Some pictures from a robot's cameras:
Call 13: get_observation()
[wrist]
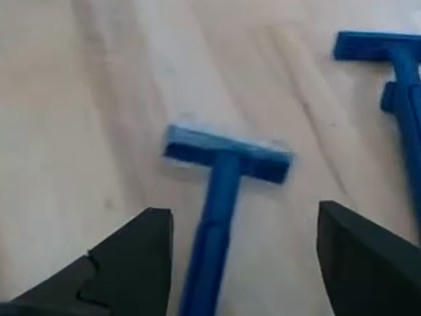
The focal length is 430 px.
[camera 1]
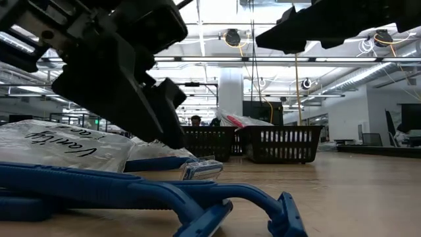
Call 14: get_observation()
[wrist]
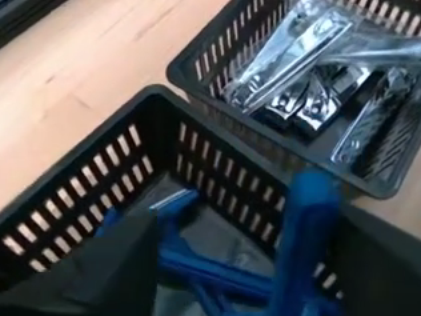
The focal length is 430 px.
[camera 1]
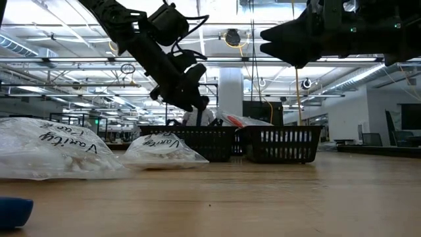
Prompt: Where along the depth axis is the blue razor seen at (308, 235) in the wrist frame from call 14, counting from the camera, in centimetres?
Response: 10cm or so.

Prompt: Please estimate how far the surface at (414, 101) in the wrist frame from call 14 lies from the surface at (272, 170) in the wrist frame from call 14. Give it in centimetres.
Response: ~10cm

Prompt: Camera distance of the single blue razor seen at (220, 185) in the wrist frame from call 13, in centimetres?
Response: The depth is 13cm.

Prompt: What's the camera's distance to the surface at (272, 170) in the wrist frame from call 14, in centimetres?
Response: It's 17cm away.

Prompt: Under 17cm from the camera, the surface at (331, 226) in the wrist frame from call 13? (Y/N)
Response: Y

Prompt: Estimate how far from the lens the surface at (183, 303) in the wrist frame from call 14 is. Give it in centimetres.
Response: Somewhere near 20cm.

